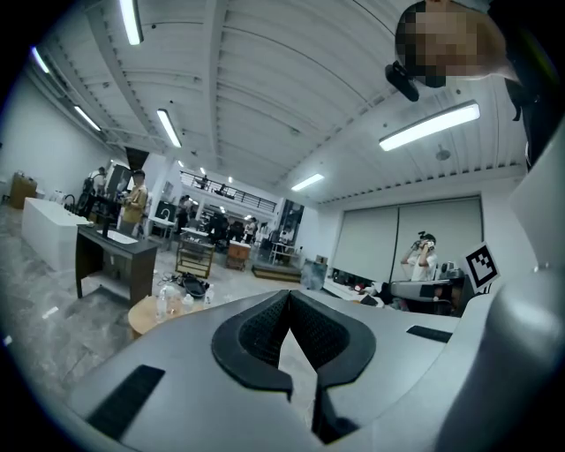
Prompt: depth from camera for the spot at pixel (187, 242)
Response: ~2.29 m.

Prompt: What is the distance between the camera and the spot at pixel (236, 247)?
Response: ~3.56 m.

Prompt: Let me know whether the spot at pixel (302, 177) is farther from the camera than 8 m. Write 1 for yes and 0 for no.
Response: 0

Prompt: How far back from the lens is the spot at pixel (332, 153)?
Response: ~2.15 m.

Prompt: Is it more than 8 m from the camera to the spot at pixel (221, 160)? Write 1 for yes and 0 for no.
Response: 0

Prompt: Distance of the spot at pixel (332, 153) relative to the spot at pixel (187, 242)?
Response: ~3.22 m.

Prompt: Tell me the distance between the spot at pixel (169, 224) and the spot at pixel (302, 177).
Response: ~3.83 m.

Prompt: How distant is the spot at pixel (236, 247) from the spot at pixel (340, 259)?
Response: ~3.02 m.

